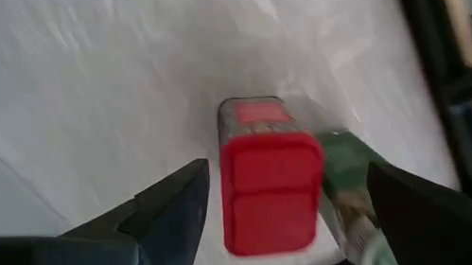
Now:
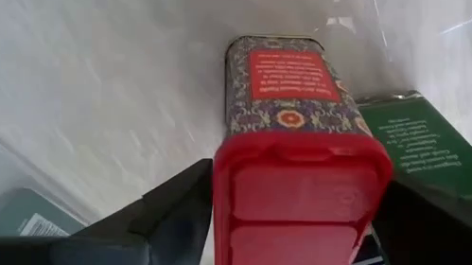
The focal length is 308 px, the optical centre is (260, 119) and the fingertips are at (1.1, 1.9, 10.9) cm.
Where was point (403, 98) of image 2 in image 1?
[337, 134]
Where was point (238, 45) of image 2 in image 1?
[228, 103]
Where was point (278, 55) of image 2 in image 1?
[254, 104]
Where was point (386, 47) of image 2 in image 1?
[322, 101]
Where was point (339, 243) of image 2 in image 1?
[301, 205]
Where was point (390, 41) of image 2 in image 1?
[323, 97]
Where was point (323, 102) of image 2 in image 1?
[281, 122]
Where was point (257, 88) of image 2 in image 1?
[242, 119]
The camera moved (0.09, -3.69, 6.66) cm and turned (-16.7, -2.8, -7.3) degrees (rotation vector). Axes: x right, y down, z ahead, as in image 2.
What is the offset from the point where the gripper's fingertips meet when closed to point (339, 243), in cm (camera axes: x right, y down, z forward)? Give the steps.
Same point in image 1: (301, 205)
Lens distortion: small
Corrected for the turn = (301, 205) rotated by (16.7, 2.8, 7.3) degrees = (309, 119)
Disparity in y = 119 - 243 = -124 px
Pixels from centre = 119 - 119 = 0 px
Depth = (focal length · move down - pixels from centre · move ahead) / disparity = (308 · (-3.69) - 0 · 6.66) / (-124) = (-1136.52 - 0) / (-124) = -1136.52 / (-124) = 9.2 cm
Right of the camera = (x - centre x) · depth / focal length = (339 - 260) · 9.2 / 308 = 2.4 cm
Down from the camera = (y - centre y) · depth / focal length = (243 - 119) · 9.2 / 308 = 3.7 cm
Offset = (right, down, depth) - fingertips = (2.4, 3.7, 9.2) - (1.1, 1.9, 10.9) = (1.3, 1.8, -1.7) cm
Between the fingers? maybe
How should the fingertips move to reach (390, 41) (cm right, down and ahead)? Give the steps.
Same point in image 1: (323, 97)
Lens distortion: small
Corrected for the turn = (323, 97) rotated by (16.7, 2.8, 7.3) degrees = (352, 12)
Disparity in x = 352 - 390 = -38 px
Pixels from centre = 352 - 260 = 92 px
Depth = (focal length · move right - pixels from centre · move ahead) / disparity = (308 · 0.09 - 92 · 6.66) / (-38) = (27.72 - 612.72) / (-38) = -585 / (-38) = 15.4 cm
Right of the camera = (x - centre x) · depth / focal length = (390 - 260) · 15.4 / 308 = 6.5 cm
Down from the camera = (y - centre y) · depth / focal length = (41 - 119) · 15.4 / 308 = -3.9 cm
Offset = (right, down, depth) - fingertips = (6.5, -3.9, 15.4) - (1.1, 1.9, 10.9) = (5.4, -5.8, 4.5) cm
Between the fingers? no
